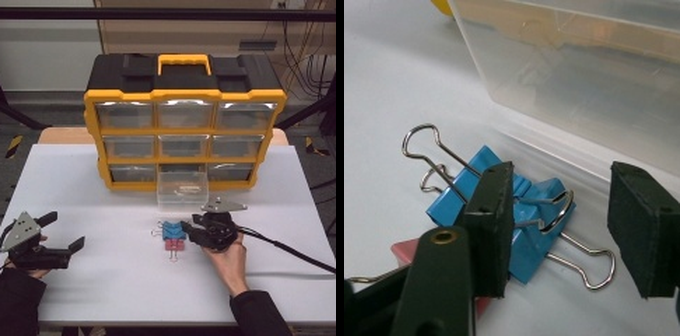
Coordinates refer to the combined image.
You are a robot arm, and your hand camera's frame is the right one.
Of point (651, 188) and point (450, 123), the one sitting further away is point (450, 123).
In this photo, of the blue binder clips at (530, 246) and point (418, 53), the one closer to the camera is the blue binder clips at (530, 246).
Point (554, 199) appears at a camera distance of 13.5 centimetres.
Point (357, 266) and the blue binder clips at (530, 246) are 8.8 centimetres apart.
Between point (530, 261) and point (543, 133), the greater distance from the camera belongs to point (543, 133).
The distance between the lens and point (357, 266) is 15.1 centimetres.
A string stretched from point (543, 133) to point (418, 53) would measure 14.7 centimetres.
